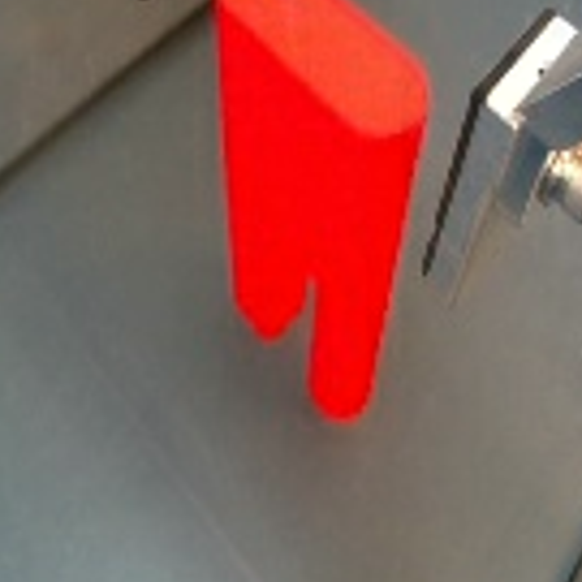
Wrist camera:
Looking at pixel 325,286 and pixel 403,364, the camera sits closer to pixel 325,286.
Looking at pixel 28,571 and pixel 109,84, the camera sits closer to pixel 28,571.
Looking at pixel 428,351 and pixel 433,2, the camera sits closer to pixel 428,351.
